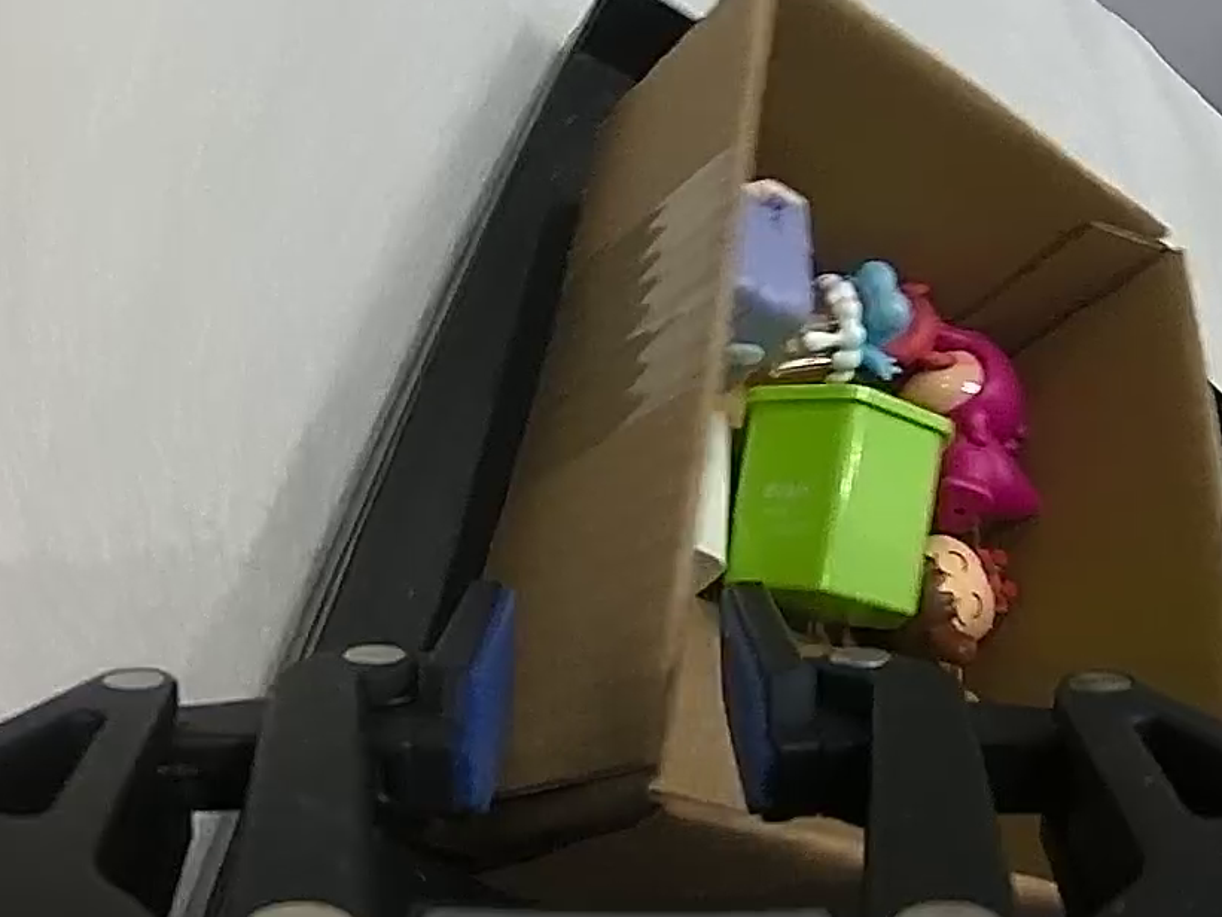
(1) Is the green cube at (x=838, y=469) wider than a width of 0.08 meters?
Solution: no
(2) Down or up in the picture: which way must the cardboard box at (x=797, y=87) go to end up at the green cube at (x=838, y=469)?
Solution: down
